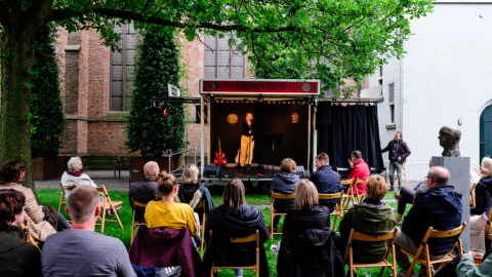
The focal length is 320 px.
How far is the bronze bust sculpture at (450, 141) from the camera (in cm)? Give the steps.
Opposite edges: (449, 126), (449, 156)
True span ≈ 35.4 cm
Span in the image = 156 - 126 = 30 px
Distance = focal length · true span / span in the image = 320 · 35.4 / 30 = 377.6 cm
